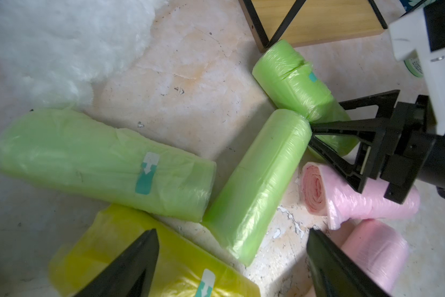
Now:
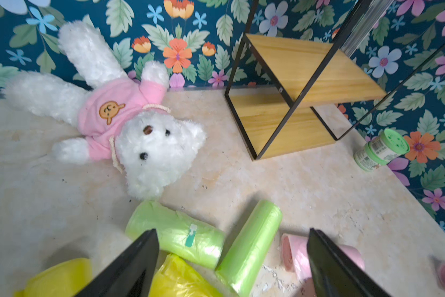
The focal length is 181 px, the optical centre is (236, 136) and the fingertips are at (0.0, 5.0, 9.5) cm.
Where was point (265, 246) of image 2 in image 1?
[283, 182]
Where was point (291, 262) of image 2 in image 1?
[319, 202]
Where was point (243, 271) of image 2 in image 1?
[246, 224]
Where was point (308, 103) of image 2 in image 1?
out of view
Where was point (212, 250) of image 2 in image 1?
[192, 193]
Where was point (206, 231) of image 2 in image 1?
[179, 164]
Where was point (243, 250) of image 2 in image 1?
[247, 191]
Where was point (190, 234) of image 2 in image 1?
[144, 172]
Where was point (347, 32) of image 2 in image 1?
out of view
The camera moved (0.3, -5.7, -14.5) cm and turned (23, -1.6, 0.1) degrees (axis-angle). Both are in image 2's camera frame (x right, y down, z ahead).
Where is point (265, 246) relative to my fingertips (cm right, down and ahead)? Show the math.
Same point in image 1: (283, 182)
Lens distortion: small
With the camera's turn undone = (283, 182) rotated by (-23, 1.6, -0.1) degrees = (300, 274)
Parallax in x = 300 - 265 = 35 px
Pixels from centre = 300 - 236 = 64 px
Depth = (focal length * move right - pixels from centre * move ahead) / parallax = (181 * 0.3 - 64 * (-14.5)) / 35 = (54.3 - (-928)) / 35 = 982.3 / 35 = 28.1 cm
Right of the camera: about 4.6 cm
Down from the camera: about 15.9 cm
Offset = (right, down, depth) - fingertips = (4.6, 15.9, 28.1) - (0.0, 5.0, 9.5) = (4.6, 10.9, 18.6) cm
If I closed now, would that point be between the fingertips? no
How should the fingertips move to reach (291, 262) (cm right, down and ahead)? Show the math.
Same point in image 1: (319, 202)
Lens distortion: small
With the camera's turn undone = (319, 202) rotated by (-23, 1.6, -0.1) degrees = (351, 307)
Parallax in x = 351 - 291 = 60 px
Pixels from centre = 351 - 236 = 115 px
Depth = (focal length * move right - pixels from centre * move ahead) / parallax = (181 * 0.3 - 115 * (-14.5)) / 60 = (54.3 - (-1667.5)) / 60 = 1721.8 / 60 = 28.7 cm
Right of the camera: about 8.8 cm
Down from the camera: about 18.7 cm
Offset = (right, down, depth) - fingertips = (8.8, 18.7, 28.7) - (0.0, 5.0, 9.5) = (8.8, 13.7, 19.2) cm
If I closed now, would that point be between the fingertips? no
